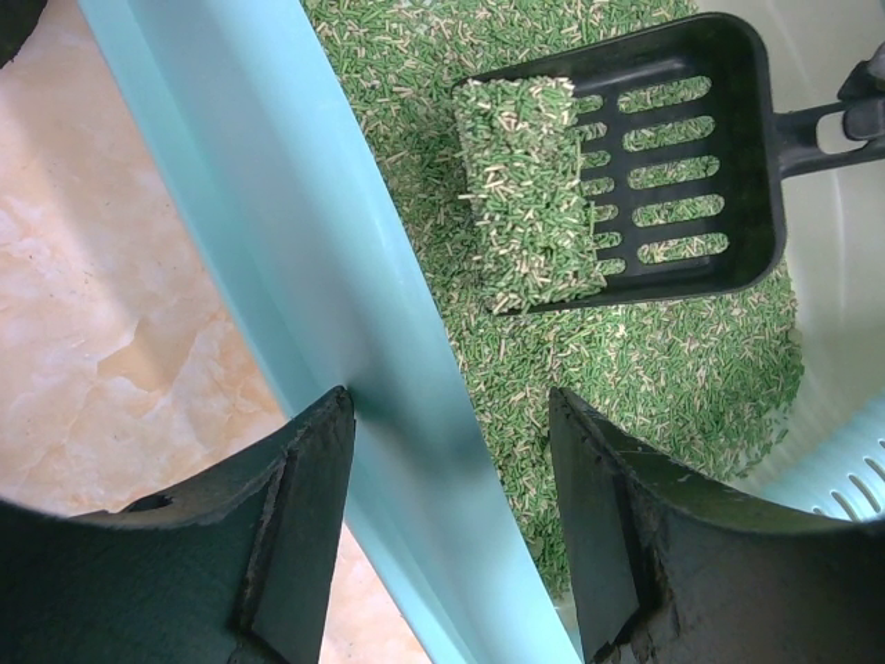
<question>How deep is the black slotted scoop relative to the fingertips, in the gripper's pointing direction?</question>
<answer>9.2 centimeters</answer>
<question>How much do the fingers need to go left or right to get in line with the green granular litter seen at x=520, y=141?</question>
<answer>2.5 centimeters right</answer>
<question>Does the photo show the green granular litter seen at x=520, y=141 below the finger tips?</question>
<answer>no</answer>
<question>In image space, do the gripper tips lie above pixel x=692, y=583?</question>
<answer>yes</answer>
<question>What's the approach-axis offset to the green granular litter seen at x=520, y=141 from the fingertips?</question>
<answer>10.9 centimeters</answer>
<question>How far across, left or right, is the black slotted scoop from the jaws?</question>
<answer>10.8 centimeters right</answer>
